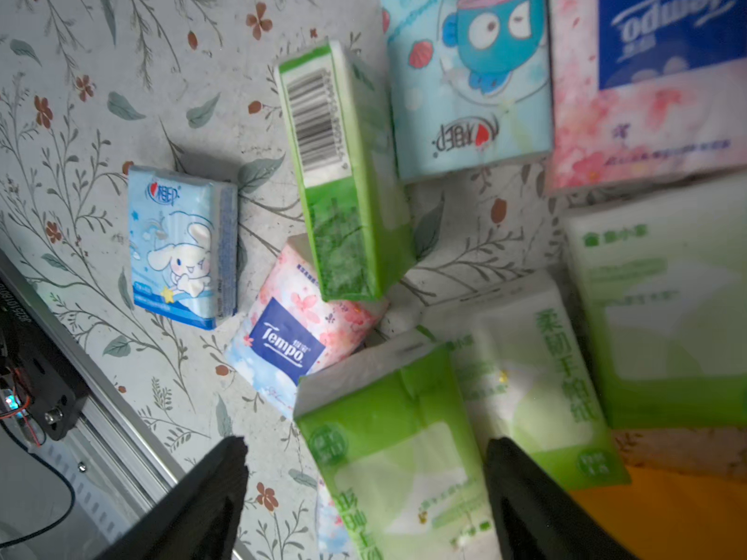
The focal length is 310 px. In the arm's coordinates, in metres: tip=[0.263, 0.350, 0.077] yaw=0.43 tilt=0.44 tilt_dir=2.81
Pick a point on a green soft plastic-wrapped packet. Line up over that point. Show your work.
Green soft plastic-wrapped packet: pixel (687, 257)
Where the gripper would land: (382, 428)
Error right in the picture: about 0.087 m
Error up in the picture: about 0.055 m
Picture right, in the arm's axes = (cos(yaw), sin(yaw)) = (cos(0.43), sin(0.43)) = (0.909, 0.417)
Picture up, in the arm's axes = (-sin(yaw), cos(yaw)) = (-0.417, 0.909)
Move = error right * picture right + error up * picture up = 0.087 * (0.909, 0.417) + 0.055 * (-0.417, 0.909) = (0.056, 0.086) m
Target = tip + move = (0.263, 0.350) + (0.056, 0.086) = (0.319, 0.436) m
Length of the move = sqrt(0.056^2 + 0.086^2) = 0.103 m
Lined up to begin with (within 0.02 m)? 0.103 >= 0.02, so no
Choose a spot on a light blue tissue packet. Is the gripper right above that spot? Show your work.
Light blue tissue packet: pixel (182, 218)
Where the gripper would land: (382, 428)
Error right in the picture: about -0.112 m
Error up in the picture: about 0.065 m
Picture right, in the arm's axes = (cos(yaw), sin(yaw)) = (cos(0.43), sin(0.43)) = (0.909, 0.417)
Picture up, in the arm's axes = (-sin(yaw), cos(yaw)) = (-0.417, 0.909)
Move = error right * picture right + error up * picture up = -0.112 * (0.909, 0.417) + 0.065 * (-0.417, 0.909) = (-0.129, 0.012) m
Target = tip + move = (0.263, 0.350) + (-0.129, 0.012) = (0.134, 0.362) m
Length of the move = sqrt((-0.129)^2 + 0.012^2) = 0.130 m
Lined up (within 0.02 m)? 0.130 >= 0.02, so no
